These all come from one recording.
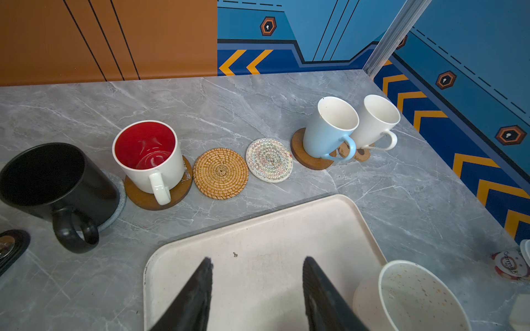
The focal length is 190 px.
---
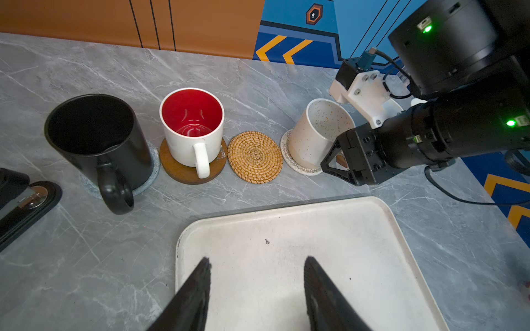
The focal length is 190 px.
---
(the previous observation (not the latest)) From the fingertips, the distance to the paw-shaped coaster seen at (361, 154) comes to 18in.
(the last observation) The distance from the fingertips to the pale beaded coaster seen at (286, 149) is 12in.
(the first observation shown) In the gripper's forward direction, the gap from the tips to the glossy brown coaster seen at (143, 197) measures 8in.
